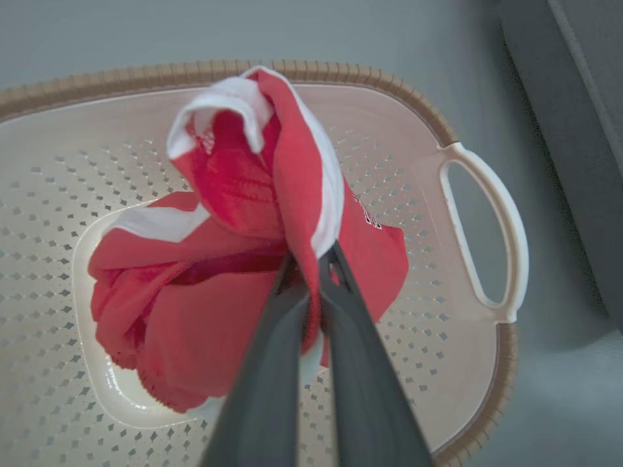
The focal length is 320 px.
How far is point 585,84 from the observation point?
285 millimetres

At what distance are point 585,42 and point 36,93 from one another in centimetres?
42.0

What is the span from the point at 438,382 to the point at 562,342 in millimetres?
299

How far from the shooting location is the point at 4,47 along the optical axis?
277mm

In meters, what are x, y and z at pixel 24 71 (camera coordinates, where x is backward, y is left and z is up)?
(-0.277, 0.259, 0.146)

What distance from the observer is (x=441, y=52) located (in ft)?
1.368

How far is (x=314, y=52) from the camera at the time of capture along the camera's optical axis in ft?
1.186

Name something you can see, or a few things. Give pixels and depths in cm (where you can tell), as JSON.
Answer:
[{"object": "striped red garment", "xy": [245, 194]}, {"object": "basket", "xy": [102, 82], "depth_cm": 14.6}]

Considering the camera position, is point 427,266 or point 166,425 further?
point 166,425

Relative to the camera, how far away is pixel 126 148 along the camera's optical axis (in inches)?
7.62

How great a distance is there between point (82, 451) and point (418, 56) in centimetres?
51.3

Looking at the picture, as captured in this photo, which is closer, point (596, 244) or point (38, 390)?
point (38, 390)

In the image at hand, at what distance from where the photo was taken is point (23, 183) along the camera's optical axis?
0.180m

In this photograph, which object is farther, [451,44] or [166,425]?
[451,44]

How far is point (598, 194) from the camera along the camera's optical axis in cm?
30.5

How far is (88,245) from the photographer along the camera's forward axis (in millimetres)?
255

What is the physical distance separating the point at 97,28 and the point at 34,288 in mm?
253

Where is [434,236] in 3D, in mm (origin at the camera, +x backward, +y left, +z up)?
(-210, -82, -2)
